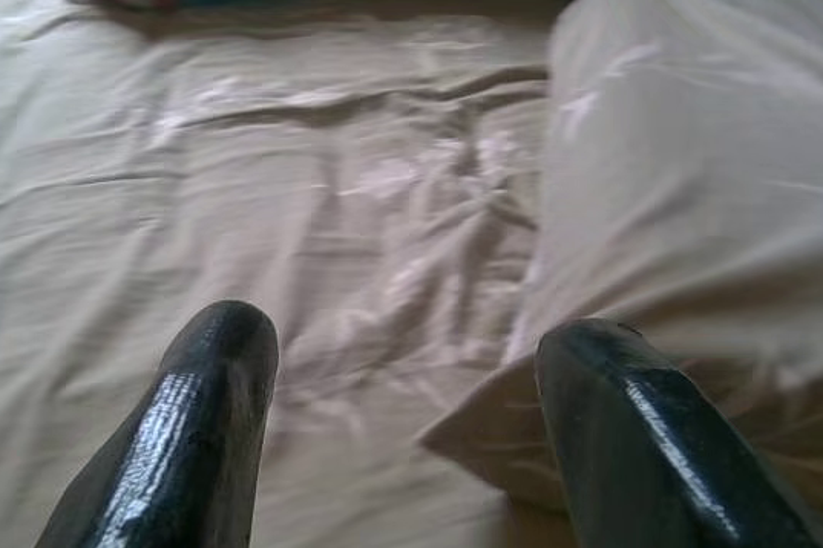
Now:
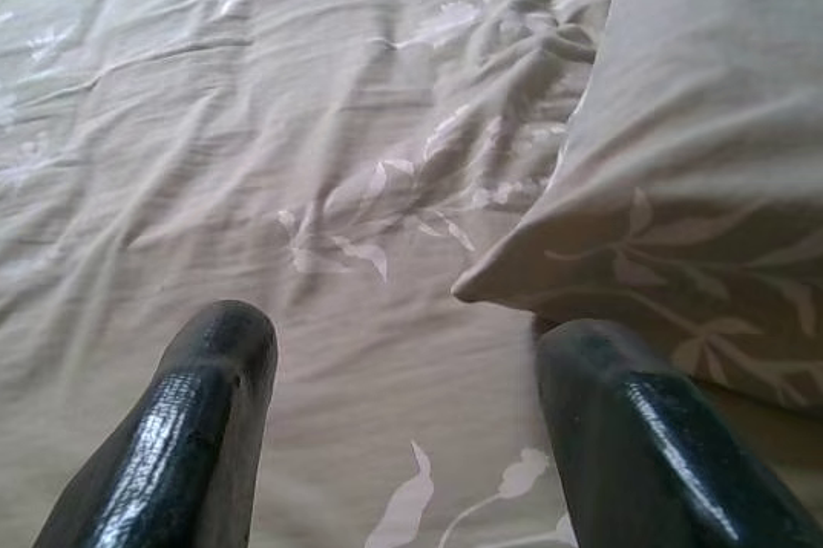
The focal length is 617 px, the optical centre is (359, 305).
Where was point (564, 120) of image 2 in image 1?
[517, 279]
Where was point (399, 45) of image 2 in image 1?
[342, 193]
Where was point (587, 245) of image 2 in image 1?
hidden
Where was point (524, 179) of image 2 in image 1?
[488, 336]
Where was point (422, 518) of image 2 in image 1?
out of view
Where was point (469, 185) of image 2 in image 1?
[435, 341]
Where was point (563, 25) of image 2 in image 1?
[494, 190]
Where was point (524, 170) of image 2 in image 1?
[487, 327]
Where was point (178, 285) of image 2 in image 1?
hidden
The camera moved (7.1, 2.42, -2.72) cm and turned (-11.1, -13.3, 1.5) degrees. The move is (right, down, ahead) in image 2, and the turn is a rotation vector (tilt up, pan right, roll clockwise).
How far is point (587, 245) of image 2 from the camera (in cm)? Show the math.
Same point in image 1: hidden, so can't triangulate
Estimated depth ≈ 30.2 cm
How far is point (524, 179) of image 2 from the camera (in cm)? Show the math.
Same point in image 1: (488, 336)
Lens distortion: small
Without the rotation = (488, 336) rotated by (11.1, 13.3, -1.5) degrees = (650, 207)
Parallax in x = 650 − 524 = 126 px
Pixels from centre = 650 − 359 = 291 px
Depth = (focal length × move right − pixels from centre × move ahead) / parallax = (617 × 7.1 − 291 × (-2.72)) / 126 = (4380.7 − (-791.52)) / 126 = 5172.22 / 126 = 41.0 cm
